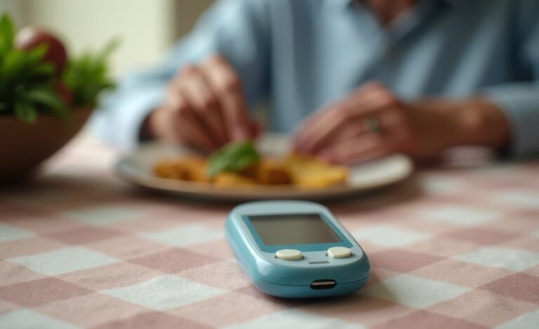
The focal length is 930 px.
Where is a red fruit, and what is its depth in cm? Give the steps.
Location: (41, 39)
Edge pixels: (20, 30), (67, 62)
Span in the image = √((67 - 20)² + (62 - 30)²) = 57 px
True span ≈ 4.8 cm
Distance from the camera = focal length × true span / span in the image = 930 × 4.8 / 57 = 78.3 cm
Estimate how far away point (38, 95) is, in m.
0.770
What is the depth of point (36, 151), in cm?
80.6
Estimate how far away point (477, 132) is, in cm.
101.5
